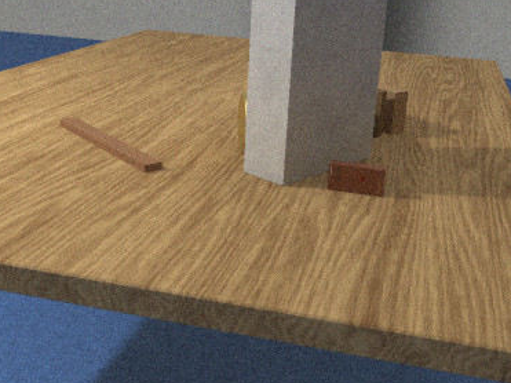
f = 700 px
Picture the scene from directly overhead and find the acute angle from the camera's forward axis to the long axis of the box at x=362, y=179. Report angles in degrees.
76 deg

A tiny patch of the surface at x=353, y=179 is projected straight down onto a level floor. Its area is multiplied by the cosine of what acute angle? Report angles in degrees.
90 deg

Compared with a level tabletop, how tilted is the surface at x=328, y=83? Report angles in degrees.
90 deg

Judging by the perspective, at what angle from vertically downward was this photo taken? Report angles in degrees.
70 deg

